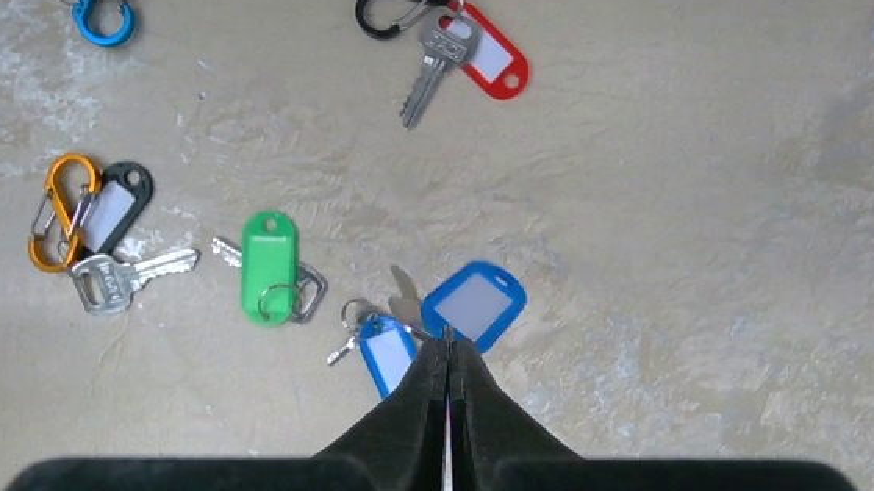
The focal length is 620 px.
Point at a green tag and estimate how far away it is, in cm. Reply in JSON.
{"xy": [272, 268], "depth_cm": 26.0}
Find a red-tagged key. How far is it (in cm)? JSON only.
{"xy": [474, 52], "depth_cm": 26.0}
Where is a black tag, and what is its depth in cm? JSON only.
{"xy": [119, 205], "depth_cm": 26.0}
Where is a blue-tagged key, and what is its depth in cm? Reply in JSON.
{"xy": [383, 357], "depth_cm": 26.3}
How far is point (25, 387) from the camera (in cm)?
26.3
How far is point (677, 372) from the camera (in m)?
0.272
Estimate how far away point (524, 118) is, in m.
0.265
